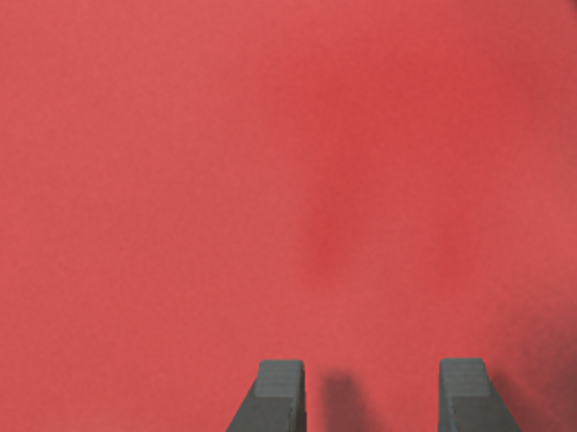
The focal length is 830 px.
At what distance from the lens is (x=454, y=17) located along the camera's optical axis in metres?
0.137

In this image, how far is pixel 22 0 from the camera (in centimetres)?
14.6

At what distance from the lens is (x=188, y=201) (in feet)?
0.515

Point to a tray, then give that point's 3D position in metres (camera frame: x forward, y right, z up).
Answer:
[241, 166], at (0.153, -0.008, 0.009)

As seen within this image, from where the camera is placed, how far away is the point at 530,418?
0.542ft

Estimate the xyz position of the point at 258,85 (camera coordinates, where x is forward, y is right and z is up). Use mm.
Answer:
(146, -5, 23)

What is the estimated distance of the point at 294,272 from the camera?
0.524 ft

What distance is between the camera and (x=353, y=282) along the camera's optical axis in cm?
15.9

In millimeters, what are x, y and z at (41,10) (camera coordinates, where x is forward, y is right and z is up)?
(147, -43, 36)

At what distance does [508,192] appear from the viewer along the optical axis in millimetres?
147

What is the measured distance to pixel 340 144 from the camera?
148 mm
